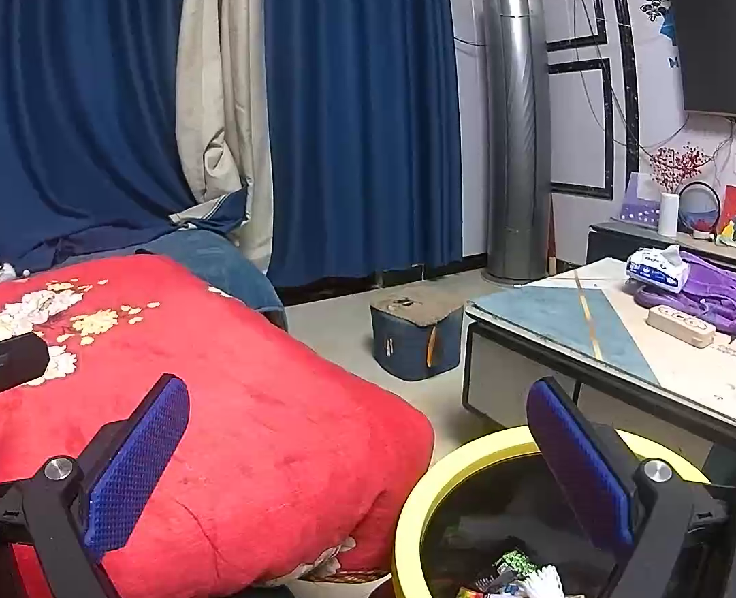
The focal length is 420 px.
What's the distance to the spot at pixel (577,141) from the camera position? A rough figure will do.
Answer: The camera is 2.1 meters from the spot at pixel (577,141).
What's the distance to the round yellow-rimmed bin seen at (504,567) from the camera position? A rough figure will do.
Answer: The camera is 0.4 meters from the round yellow-rimmed bin seen at (504,567).
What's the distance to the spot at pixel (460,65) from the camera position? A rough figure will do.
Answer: The camera is 2.2 meters from the spot at pixel (460,65).
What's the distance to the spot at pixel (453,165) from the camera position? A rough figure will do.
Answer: The camera is 2.2 meters from the spot at pixel (453,165).
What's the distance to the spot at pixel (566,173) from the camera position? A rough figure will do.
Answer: The camera is 2.2 meters from the spot at pixel (566,173).
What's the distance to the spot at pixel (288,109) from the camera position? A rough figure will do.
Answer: The camera is 1.8 meters from the spot at pixel (288,109).
